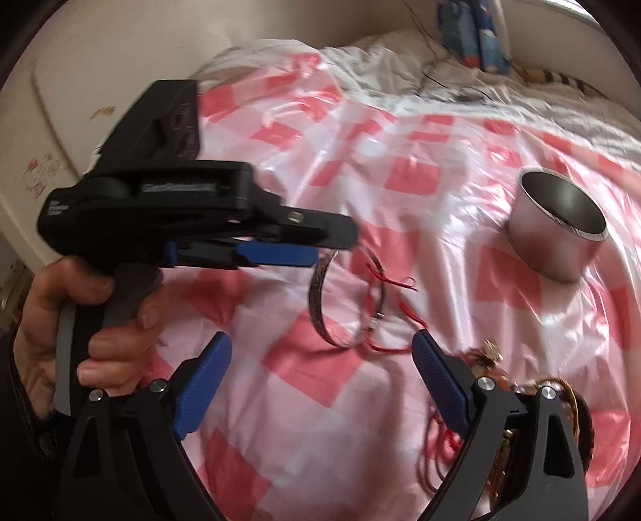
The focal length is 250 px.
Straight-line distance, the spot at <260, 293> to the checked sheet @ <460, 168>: 0.25 m.
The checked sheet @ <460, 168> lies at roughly 0.23 m from the camera.
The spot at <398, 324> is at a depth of 0.15 m.
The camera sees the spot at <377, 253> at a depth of 0.21 m.
